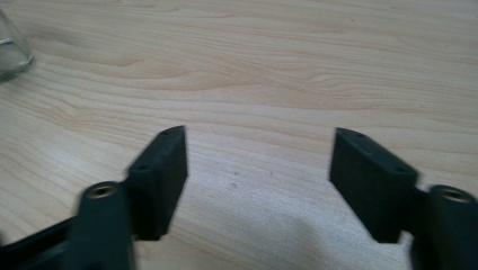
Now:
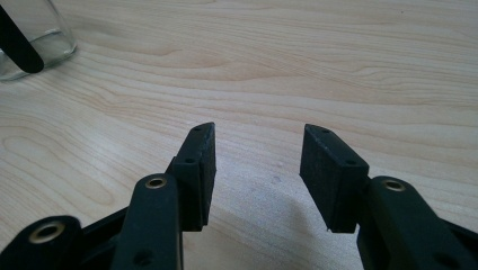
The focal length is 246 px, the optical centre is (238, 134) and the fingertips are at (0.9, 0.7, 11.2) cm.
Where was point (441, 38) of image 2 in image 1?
[385, 46]
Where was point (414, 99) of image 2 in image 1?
[359, 104]
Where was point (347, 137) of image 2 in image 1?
[299, 142]
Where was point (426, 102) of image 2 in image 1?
[370, 107]
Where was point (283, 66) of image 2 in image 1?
[242, 75]
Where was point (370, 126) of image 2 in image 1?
[320, 131]
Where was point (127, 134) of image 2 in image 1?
[88, 148]
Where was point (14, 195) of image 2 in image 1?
out of view
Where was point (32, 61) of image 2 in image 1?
out of view
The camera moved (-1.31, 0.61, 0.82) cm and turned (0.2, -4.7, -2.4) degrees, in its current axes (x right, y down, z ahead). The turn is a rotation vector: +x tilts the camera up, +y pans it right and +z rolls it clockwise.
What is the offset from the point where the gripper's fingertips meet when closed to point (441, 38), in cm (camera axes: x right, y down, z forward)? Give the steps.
Same point in image 1: (385, 46)
Lens distortion: small
Without the rotation = (385, 46) rotated by (-0.2, 4.7, 2.4) degrees = (417, 49)
Shift in x = 417 - 441 = -24 px
Pixels from centre = 417 - 238 = 179 px
Depth = (focal length * move right - pixels from centre * move ahead) / shift = (246 * (-1.31) - 179 * 0.82) / (-24) = (-322.26 - 146.78) / (-24) = -469.04 / (-24) = 19.5 cm
Right of the camera = (x - centre x) * depth / focal length = (441 - 238) * 19.5 / 246 = 16.1 cm
Down from the camera = (y - centre y) * depth / focal length = (38 - 134) * 19.5 / 246 = -7.6 cm
From the fingertips = (right, down, depth) - fingertips = (16.1, -7.6, 19.5) - (0.9, 0.7, 11.2) = (15.2, -8.3, 8.3) cm
Between the fingers? no
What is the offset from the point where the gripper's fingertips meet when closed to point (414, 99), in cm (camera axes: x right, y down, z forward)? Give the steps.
Same point in image 1: (359, 104)
Lens distortion: small
Without the rotation = (359, 104) rotated by (-0.2, 4.7, 2.4) degrees = (386, 109)
Shift in x = 386 - 414 = -28 px
Pixels from centre = 386 - 238 = 148 px
Depth = (focal length * move right - pixels from centre * move ahead) / shift = (246 * (-1.31) - 148 * 0.82) / (-28) = (-322.26 - 121.36) / (-28) = -443.62 / (-28) = 15.8 cm
Right of the camera = (x - centre x) * depth / focal length = (414 - 238) * 15.8 / 246 = 11.3 cm
Down from the camera = (y - centre y) * depth / focal length = (99 - 134) * 15.8 / 246 = -2.2 cm
From the fingertips = (right, down, depth) - fingertips = (11.3, -2.2, 15.8) - (0.9, 0.7, 11.2) = (10.4, -2.9, 4.6) cm
Between the fingers? no
